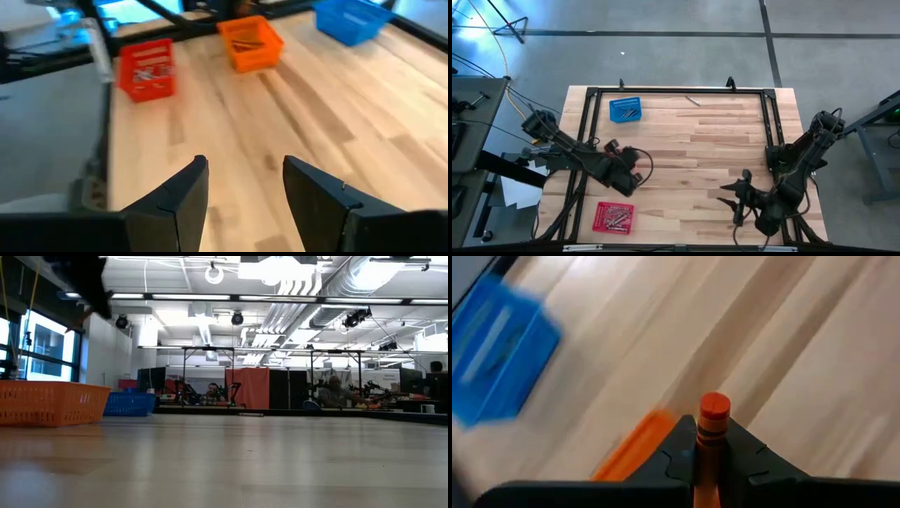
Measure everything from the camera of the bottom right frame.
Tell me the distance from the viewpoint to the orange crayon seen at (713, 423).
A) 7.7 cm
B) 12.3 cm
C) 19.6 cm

A

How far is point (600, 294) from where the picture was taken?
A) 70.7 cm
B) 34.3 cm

B

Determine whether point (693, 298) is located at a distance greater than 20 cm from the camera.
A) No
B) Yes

B

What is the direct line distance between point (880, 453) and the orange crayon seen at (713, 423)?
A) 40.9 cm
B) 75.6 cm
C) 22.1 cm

C

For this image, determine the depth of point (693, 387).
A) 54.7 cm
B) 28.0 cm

B

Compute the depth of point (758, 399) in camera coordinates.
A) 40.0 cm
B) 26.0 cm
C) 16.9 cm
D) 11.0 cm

B

